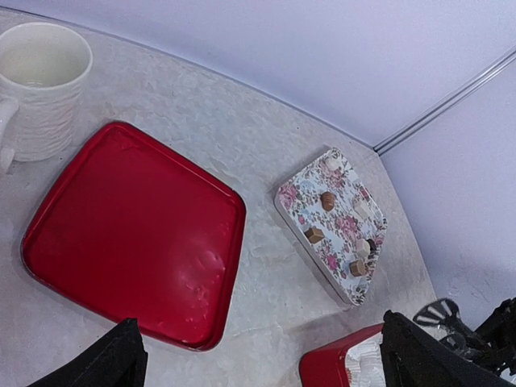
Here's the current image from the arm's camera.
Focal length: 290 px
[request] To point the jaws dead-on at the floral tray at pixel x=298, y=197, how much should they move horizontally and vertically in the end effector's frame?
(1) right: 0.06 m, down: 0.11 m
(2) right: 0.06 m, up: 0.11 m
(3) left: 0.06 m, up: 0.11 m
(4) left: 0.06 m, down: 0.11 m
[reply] (1)
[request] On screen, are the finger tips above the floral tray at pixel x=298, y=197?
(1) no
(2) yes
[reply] (1)
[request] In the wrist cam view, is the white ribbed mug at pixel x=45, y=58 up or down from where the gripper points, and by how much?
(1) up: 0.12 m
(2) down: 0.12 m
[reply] (1)
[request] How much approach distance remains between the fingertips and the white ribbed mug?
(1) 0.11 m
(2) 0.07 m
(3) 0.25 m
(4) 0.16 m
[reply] (4)
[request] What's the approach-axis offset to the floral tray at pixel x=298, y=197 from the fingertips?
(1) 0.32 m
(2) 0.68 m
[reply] (1)
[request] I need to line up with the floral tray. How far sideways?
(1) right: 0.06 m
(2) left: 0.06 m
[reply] (1)
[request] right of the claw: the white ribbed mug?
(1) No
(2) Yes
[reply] (1)
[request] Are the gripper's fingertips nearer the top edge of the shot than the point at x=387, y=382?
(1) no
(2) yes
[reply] (2)
